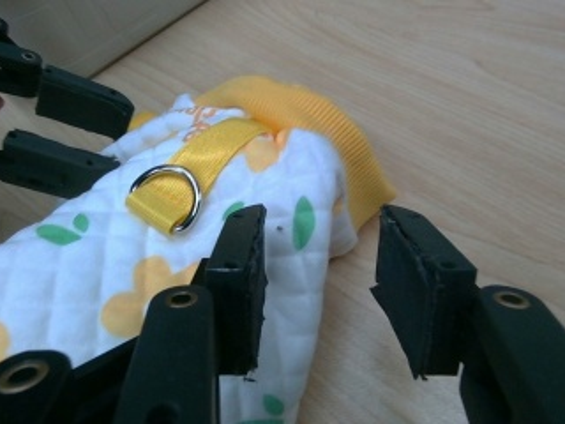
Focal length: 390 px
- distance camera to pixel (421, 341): 76 mm
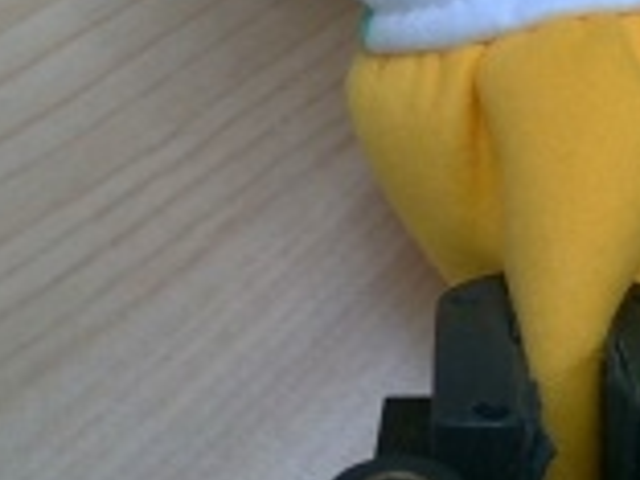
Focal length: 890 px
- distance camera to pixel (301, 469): 117 mm
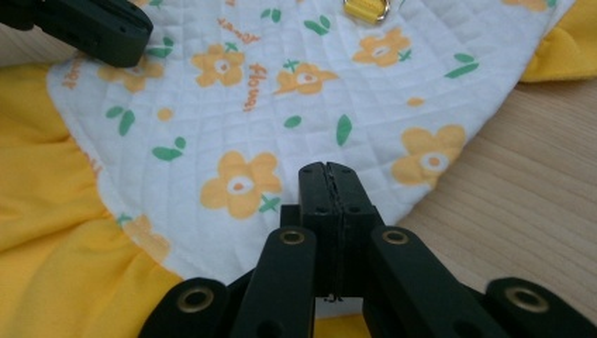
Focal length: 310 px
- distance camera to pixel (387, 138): 104 mm
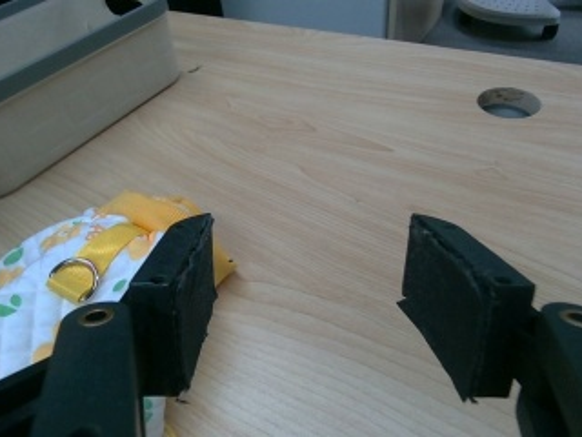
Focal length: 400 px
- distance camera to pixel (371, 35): 1314 mm
